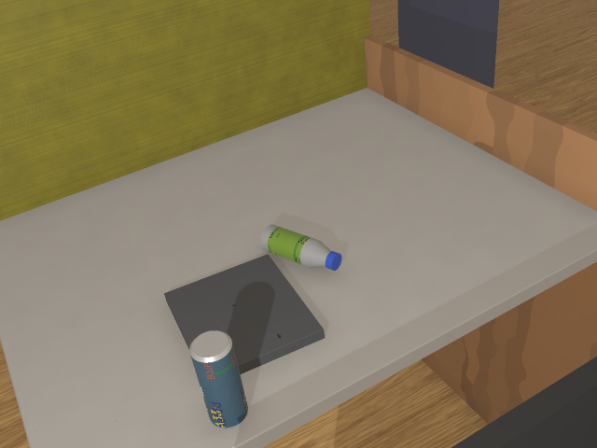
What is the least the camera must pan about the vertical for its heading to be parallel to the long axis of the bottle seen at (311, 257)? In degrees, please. 49
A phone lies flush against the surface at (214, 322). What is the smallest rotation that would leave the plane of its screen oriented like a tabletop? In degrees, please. 0
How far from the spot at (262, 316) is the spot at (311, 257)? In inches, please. 5
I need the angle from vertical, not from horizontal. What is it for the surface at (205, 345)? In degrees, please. 90
